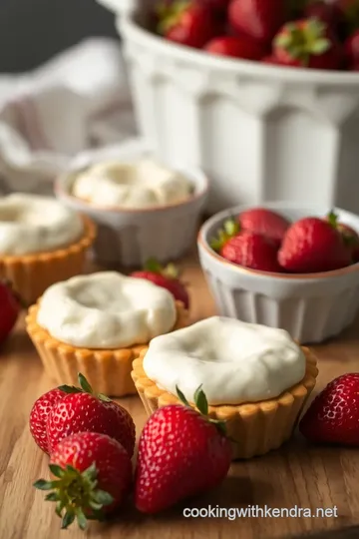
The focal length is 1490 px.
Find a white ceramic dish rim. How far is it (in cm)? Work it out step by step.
Location: (191, 176)
Edges: (56, 194), (207, 192)
Span in pixels = sqrt((207 - 56)^2 + (194 - 192)^2) = 151 px
True span: about 8.3 cm
Depth = focal length * true span / span in pixels = 1490 * 8.3 / 151 = 81.9 cm
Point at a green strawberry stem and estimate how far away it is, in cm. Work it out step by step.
Location: (75, 494)
Edges: (39, 479), (103, 514)
Span in pixels = sqrt((103 - 39)^2 + (514 - 479)^2) = 73 px
True span: about 2.7 cm
Depth = focal length * true span / span in pixels = 1490 * 2.7 / 73 = 55.1 cm
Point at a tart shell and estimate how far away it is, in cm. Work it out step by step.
Location: (245, 416)
Edges: (140, 396), (297, 418)
Span in pixels = sqrt((297 - 140)^2 + (418 - 396)^2) = 159 px
True span: about 6.5 cm
Depth = focal length * true span / span in pixels = 1490 * 6.5 / 159 = 60.9 cm
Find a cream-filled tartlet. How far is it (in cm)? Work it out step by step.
Location: (231, 378)
Edges: (140, 354), (307, 396)
Span in pixels = sqrt((307 - 140)^2 + (396 - 354)^2) = 172 px
True span: about 7.0 cm
Depth = focal length * true span / span in pixels = 1490 * 7.0 / 172 = 60.6 cm
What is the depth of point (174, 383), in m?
0.60
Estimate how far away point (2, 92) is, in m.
0.93
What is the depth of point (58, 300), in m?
0.67
